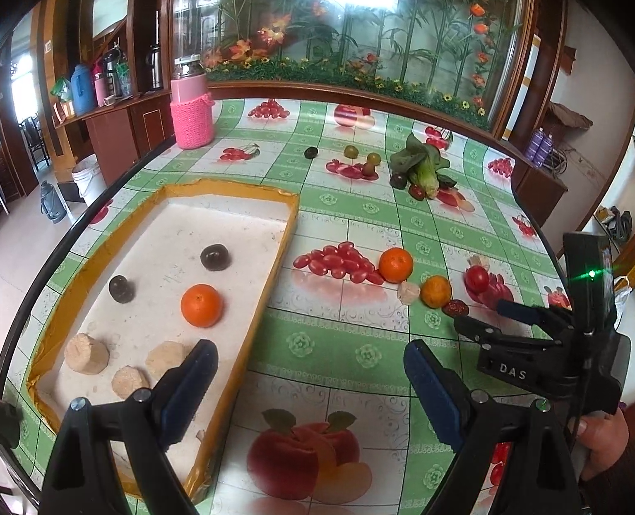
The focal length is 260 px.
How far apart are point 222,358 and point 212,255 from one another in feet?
0.311

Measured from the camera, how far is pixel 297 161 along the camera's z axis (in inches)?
15.52

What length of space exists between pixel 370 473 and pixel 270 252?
219 millimetres

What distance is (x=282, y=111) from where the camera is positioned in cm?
49.6

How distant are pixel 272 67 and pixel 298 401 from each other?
1329 millimetres

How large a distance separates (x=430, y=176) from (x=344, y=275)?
0.786 ft

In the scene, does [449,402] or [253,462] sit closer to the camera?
[449,402]

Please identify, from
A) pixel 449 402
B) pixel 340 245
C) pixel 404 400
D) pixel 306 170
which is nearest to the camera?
pixel 449 402

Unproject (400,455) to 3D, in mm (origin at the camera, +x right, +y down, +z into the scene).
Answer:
(64, 146, 139)

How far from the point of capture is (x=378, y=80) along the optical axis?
0.982m

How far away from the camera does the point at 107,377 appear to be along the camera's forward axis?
0.460ft

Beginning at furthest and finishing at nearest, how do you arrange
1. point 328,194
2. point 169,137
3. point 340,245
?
point 169,137 > point 328,194 > point 340,245

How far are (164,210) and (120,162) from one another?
138.5cm

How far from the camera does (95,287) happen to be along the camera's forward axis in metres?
0.182

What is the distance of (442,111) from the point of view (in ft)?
3.380

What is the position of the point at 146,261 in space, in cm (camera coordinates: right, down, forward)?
(-18.1, 0.2, 22.6)

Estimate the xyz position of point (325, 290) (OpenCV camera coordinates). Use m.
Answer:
(0.007, 0.030, 0.234)

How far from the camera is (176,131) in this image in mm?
378

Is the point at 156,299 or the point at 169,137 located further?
the point at 169,137

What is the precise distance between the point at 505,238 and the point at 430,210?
0.510ft

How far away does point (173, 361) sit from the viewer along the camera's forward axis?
0.450ft

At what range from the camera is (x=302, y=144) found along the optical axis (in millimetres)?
449
